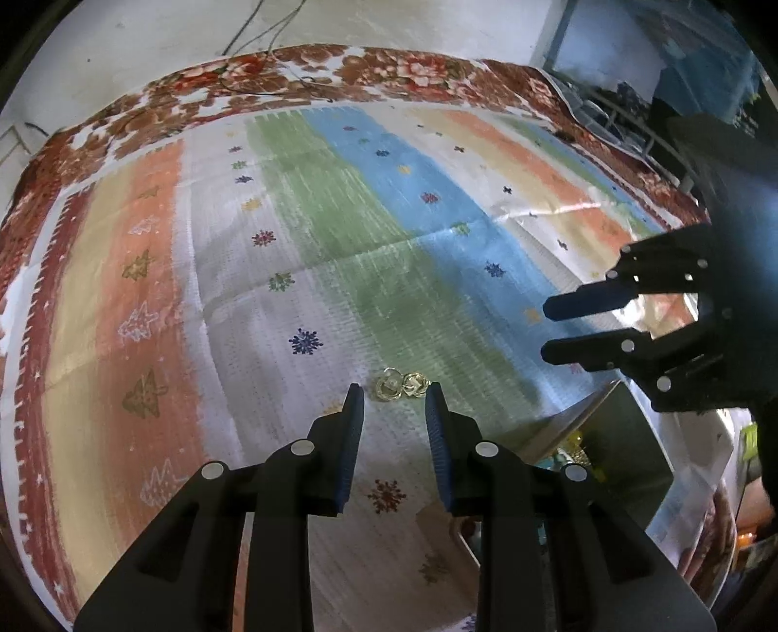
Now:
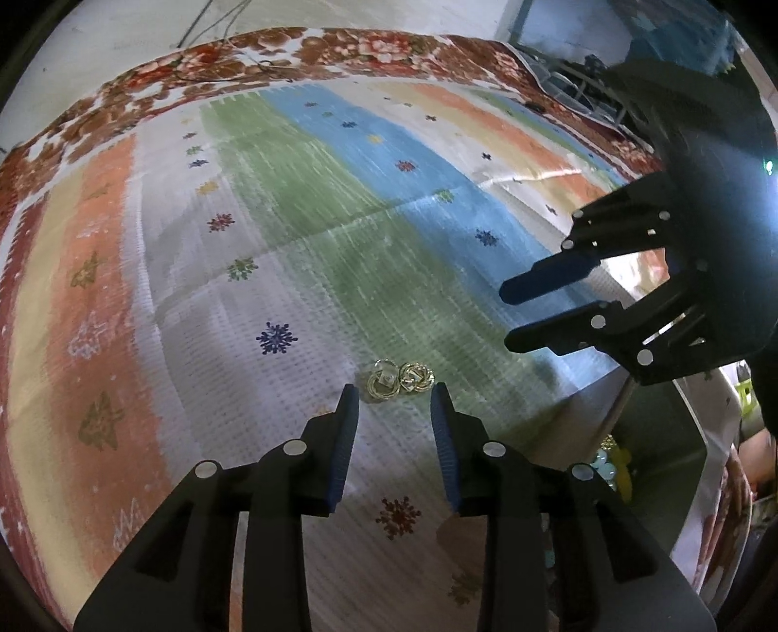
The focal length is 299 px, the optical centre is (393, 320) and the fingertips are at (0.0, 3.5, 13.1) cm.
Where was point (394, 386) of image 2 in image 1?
[397, 390]
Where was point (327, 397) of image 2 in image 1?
[341, 393]
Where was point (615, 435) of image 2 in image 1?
[591, 455]
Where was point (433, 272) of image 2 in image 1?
[442, 298]
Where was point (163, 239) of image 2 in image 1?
[212, 247]
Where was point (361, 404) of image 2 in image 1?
[367, 404]
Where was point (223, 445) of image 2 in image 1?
[253, 422]
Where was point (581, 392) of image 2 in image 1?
[562, 413]
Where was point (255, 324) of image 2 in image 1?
[289, 328]
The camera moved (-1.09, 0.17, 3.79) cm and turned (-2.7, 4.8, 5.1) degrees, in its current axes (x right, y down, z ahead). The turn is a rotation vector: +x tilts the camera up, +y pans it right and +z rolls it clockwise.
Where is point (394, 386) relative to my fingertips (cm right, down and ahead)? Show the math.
Same point in image 1: (397, 390)
Lens distortion: small
With the camera's turn undone = (397, 390) rotated by (2.7, -4.8, -5.1) degrees = (378, 376)
Shift in x = 378 - 394 = -16 px
Pixels from centre = 378 - 393 = -15 px
Depth = (focal length * move right - pixels from centre * move ahead) / shift = (299 * (-1.09) - (-15) * 3.79) / (-16) = (-325.91 - (-56.85)) / (-16) = -269.06 / (-16) = 16.8 cm
Right of the camera = (x - centre x) * depth / focal length = (394 - 393) * 16.8 / 299 = 0.1 cm
Down from the camera = (y - centre y) * depth / focal length = (386 - 320) * 16.8 / 299 = 3.7 cm
From the fingertips = (right, down, depth) - fingertips = (0.1, 3.7, 16.8) - (0.0, 3.5, 13.1) = (0.1, 0.2, 3.7) cm
Is that point where the fingertips would close? no
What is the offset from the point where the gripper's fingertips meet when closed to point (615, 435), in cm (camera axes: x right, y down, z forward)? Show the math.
Same point in image 1: (591, 455)
Lens distortion: too large to triangulate
Depth by eye: about 15.9 cm
Right of the camera: about 16.0 cm
Down from the camera: about 8.3 cm
From the fingertips = (right, down, depth) - fingertips = (16.0, 8.3, 15.9) - (0.0, 3.5, 13.1) = (16.0, 4.8, 2.8) cm
Is that point where the fingertips would close? no
